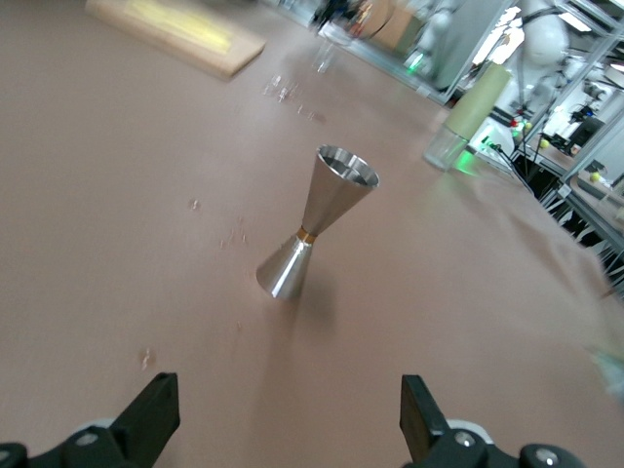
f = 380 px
**Question:** Need the left-right offset of the metal jigger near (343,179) wrt the fingertips.
**Answer:** Right 2.8 centimeters

**Question:** up/down in my cam frame to face the metal jigger
**Answer:** Up

**Question:** remaining end effector advance to the metal jigger?
**Answer:** 8.5 centimeters

